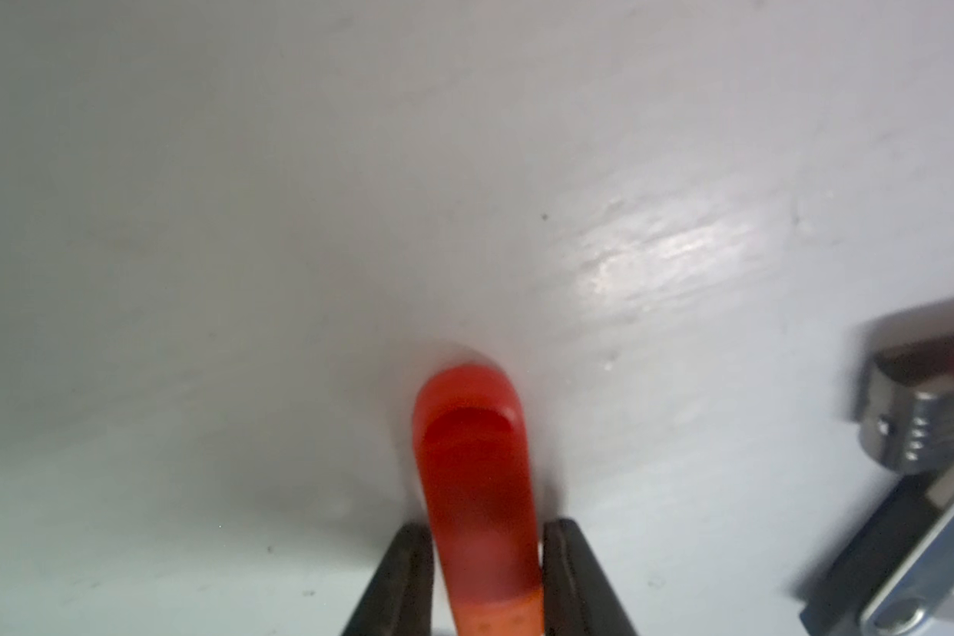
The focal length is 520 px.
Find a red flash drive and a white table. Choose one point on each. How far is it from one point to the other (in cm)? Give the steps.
Red flash drive: at (475, 475), depth: about 7.5 cm
White table: at (242, 117), depth: about 5.7 cm
Gap in the image plane: about 5.1 cm
Depth gap = 7.5 - 5.7 = 1.8 cm
Straight-line distance = sqrt(gap in the image plane^2 + depth gap^2) = sqrt(5.1^2 + 1.8^2) = 5.4 cm
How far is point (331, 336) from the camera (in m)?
0.071
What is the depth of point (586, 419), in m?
0.084
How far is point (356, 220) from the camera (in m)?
0.064
